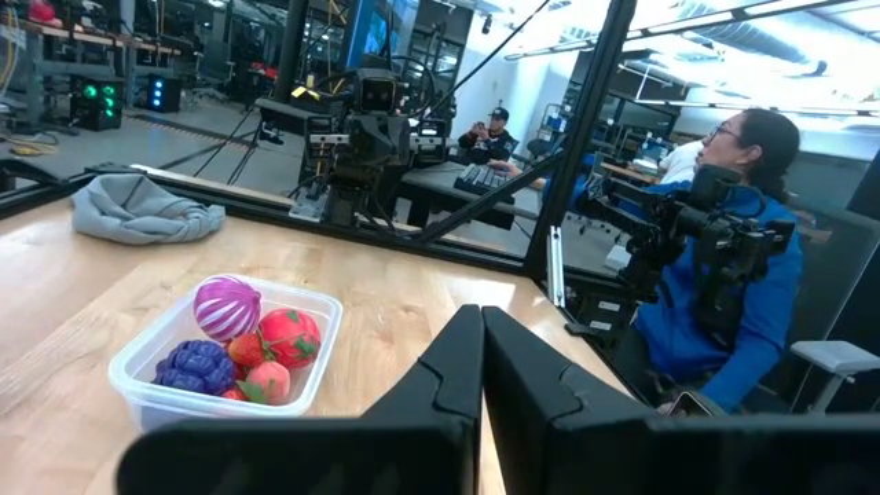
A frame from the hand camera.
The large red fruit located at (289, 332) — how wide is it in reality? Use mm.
41mm

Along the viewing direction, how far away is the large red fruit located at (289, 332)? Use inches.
14.2in

